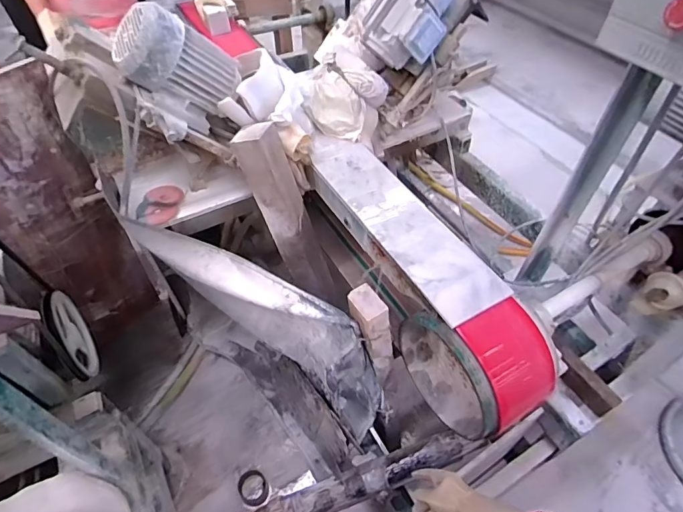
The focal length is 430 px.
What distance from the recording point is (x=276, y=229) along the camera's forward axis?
1.073m

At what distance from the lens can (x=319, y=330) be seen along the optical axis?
3.243 feet

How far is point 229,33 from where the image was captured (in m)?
1.478

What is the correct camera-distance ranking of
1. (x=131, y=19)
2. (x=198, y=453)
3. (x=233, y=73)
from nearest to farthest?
(x=131, y=19) < (x=233, y=73) < (x=198, y=453)

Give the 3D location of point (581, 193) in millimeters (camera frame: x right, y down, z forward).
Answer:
(581, -150, 1027)

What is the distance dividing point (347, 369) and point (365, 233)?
1.026ft

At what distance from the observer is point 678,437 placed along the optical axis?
1289 mm

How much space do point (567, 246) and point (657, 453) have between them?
695 millimetres

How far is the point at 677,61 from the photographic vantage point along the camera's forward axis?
1.872 ft

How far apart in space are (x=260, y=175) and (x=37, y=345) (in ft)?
1.876

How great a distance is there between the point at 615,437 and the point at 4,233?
1.805 metres

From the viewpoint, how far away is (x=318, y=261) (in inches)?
45.74

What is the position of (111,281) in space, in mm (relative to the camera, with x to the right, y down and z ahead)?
(-740, 81, 1379)

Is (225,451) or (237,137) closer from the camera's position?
(237,137)

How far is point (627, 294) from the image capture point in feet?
3.790

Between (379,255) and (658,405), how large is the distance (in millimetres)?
1242

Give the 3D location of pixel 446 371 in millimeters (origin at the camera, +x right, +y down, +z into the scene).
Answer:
(238, 262, 964)

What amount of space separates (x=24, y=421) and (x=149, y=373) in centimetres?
93.5

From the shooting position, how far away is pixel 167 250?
38.16 inches

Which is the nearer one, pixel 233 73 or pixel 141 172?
pixel 233 73

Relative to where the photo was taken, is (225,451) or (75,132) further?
(225,451)

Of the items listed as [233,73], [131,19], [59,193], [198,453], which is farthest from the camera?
[198,453]

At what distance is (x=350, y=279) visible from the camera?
1176mm
